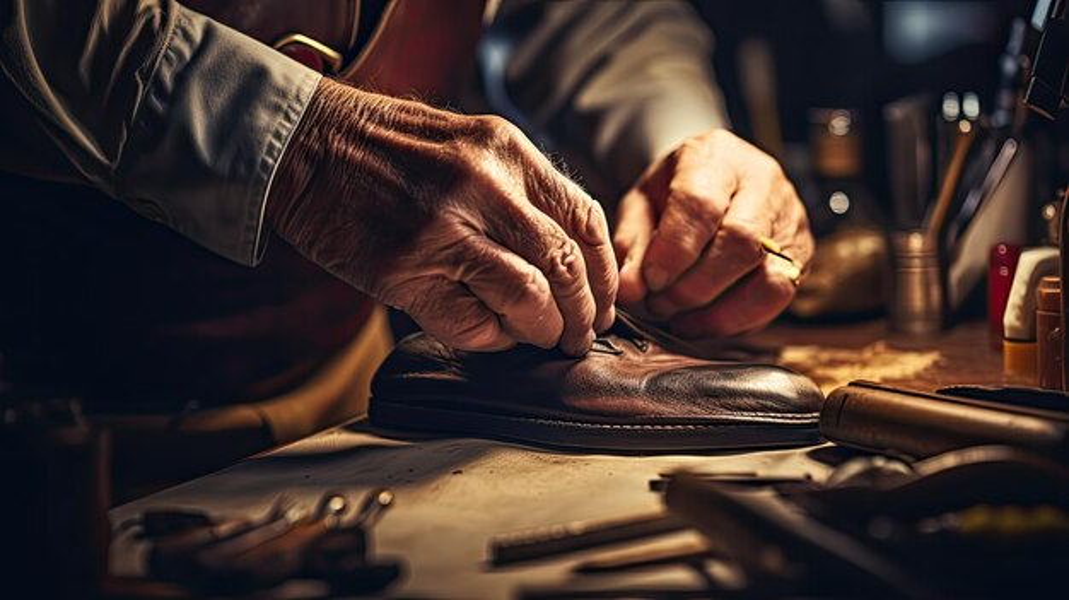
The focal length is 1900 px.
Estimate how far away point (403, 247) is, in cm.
101.8
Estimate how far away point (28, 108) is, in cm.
104.0
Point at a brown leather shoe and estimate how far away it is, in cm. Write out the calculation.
Pixel: (593, 397)
Opposite edges: (371, 387), (818, 407)
Size in pixels = sqrt((818 - 371)^2 + (407 - 387)^2) = 447 px
Real size ≈ 25.1 cm
Distance = focal length * real size / size in pixels = 1900 * 25.1 / 447 = 106.7 cm
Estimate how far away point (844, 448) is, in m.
1.025
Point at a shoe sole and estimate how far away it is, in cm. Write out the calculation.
Pixel: (588, 433)
Opposite edges: (369, 419), (820, 440)
Size in pixels = sqrt((820 - 369)^2 + (440 - 419)^2) = 451 px
Real size ≈ 24.9 cm
Distance = focal length * real size / size in pixels = 1900 * 24.9 / 451 = 104.9 cm
